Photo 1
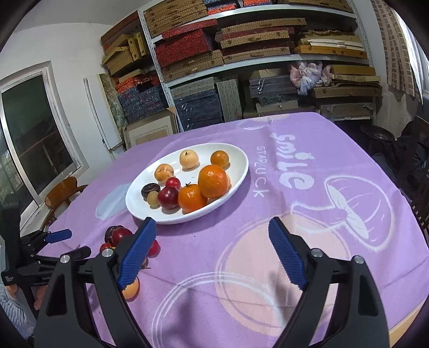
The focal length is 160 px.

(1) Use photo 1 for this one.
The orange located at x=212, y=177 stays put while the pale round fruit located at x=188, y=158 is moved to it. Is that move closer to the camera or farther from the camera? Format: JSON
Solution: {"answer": "closer"}
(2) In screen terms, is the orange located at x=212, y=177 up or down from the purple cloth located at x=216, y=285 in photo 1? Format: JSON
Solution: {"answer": "up"}
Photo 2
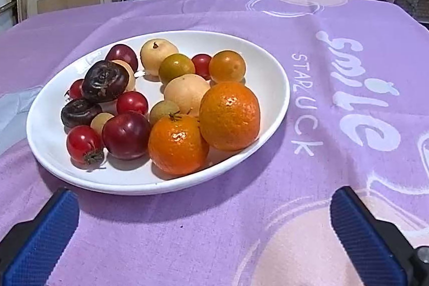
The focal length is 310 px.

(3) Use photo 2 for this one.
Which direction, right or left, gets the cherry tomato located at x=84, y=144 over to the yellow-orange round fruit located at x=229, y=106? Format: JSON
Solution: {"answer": "right"}
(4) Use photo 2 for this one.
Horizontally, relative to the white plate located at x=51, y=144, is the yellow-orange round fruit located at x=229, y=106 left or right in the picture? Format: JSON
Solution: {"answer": "right"}
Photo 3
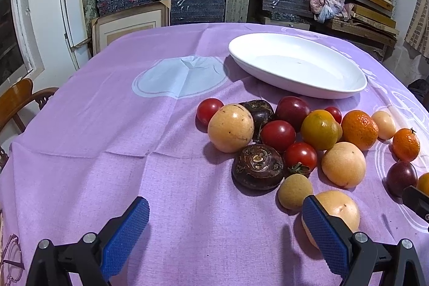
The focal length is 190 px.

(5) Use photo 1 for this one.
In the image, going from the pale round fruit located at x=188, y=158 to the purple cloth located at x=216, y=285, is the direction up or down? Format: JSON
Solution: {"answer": "down"}
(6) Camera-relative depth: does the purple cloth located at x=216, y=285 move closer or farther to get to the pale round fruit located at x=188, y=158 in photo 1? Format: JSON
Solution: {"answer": "farther"}
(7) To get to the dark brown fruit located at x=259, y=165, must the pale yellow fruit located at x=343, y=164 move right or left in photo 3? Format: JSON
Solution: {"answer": "left"}
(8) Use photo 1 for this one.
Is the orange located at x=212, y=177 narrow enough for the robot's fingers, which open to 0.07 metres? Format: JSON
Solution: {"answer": true}
